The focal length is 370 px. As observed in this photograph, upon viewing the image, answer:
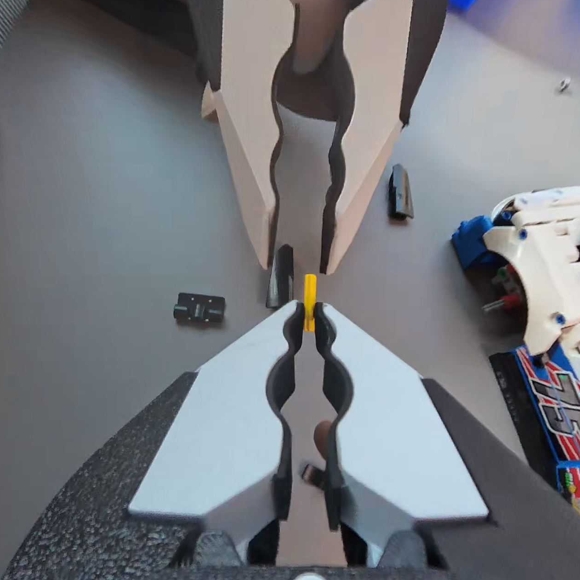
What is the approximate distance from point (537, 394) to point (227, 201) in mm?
206

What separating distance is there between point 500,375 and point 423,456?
0.527ft

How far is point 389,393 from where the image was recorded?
0.085m

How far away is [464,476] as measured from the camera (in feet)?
0.209

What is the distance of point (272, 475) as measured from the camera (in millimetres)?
66

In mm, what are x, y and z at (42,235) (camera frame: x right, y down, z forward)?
(-128, -26, 209)

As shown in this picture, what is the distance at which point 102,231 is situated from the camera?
0.214 m

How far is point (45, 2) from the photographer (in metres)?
0.281

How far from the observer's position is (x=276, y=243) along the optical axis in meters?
0.223

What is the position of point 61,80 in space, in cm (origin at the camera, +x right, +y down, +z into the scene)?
(-13.7, -12.5, 25.5)

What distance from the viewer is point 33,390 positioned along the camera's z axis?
17.4cm

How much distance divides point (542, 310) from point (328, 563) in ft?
0.521

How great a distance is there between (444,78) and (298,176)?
0.157 m

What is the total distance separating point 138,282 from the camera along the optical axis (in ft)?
0.668

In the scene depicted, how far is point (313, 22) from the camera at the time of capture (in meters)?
0.172

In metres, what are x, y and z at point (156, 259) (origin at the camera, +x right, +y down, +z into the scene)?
(-0.071, -0.015, 0.210)
